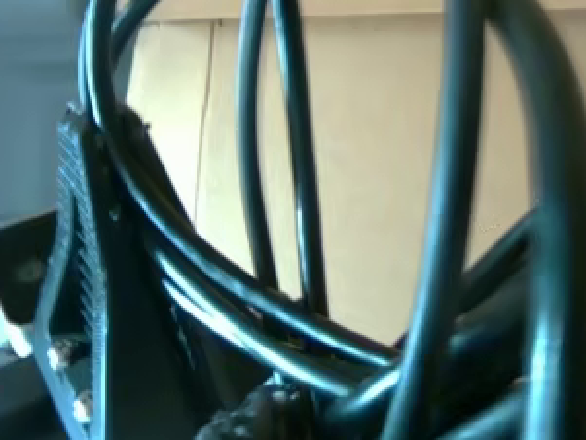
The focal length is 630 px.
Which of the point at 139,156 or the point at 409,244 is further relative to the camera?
the point at 409,244

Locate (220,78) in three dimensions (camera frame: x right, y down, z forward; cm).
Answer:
(-11.6, -23.4, 105.8)

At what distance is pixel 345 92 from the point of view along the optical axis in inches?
39.47

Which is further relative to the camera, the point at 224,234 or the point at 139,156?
the point at 224,234

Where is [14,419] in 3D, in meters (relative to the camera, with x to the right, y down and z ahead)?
(-0.069, 0.050, 0.171)

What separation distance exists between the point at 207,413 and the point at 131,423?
0.016 meters

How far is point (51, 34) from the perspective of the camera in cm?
324.4

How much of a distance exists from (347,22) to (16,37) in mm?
2637

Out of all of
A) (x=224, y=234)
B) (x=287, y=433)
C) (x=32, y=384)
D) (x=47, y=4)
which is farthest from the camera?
(x=47, y=4)

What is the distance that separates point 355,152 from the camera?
0.979 meters

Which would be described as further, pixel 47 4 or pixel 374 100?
pixel 47 4

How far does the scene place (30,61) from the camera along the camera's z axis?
321.3cm

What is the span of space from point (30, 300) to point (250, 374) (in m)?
0.099

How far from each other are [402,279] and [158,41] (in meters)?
0.579

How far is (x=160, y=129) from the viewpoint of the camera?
106.6 cm

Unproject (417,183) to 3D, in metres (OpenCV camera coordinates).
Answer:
(0.192, -0.055, 0.948)

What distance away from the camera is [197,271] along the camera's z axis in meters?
0.129

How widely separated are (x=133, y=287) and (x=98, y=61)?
0.047m

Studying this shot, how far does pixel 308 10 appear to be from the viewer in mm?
961

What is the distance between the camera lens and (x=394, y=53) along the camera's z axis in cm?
99.8

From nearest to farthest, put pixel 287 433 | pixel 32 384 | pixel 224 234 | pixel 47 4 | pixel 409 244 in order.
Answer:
pixel 287 433, pixel 32 384, pixel 409 244, pixel 224 234, pixel 47 4

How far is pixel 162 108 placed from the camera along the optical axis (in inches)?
42.35

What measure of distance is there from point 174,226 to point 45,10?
342.4 cm
